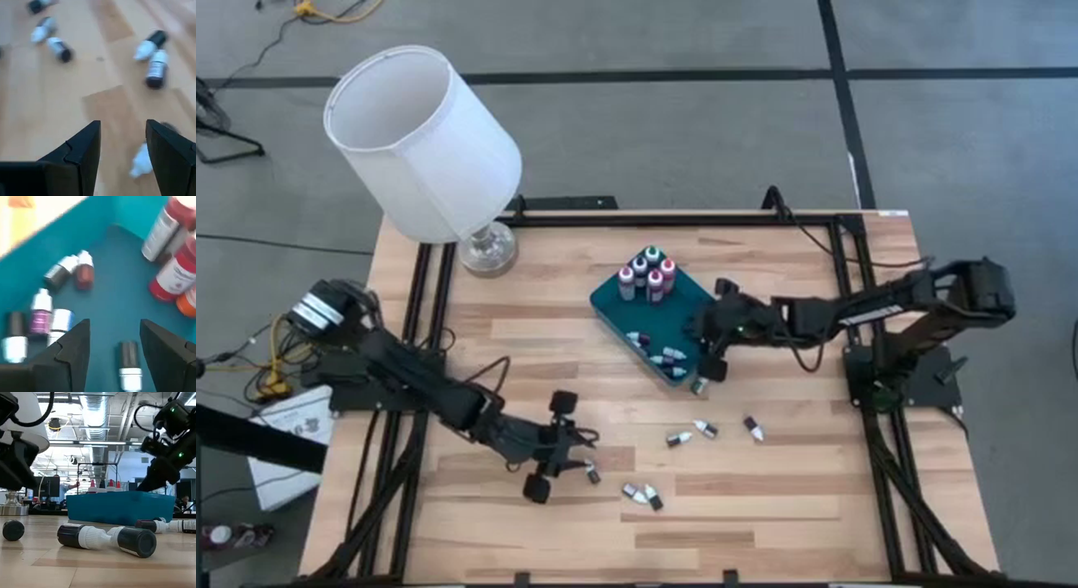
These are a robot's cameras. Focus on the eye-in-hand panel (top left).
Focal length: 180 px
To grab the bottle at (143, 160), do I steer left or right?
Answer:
right
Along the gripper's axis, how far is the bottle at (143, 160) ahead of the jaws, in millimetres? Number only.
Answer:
12
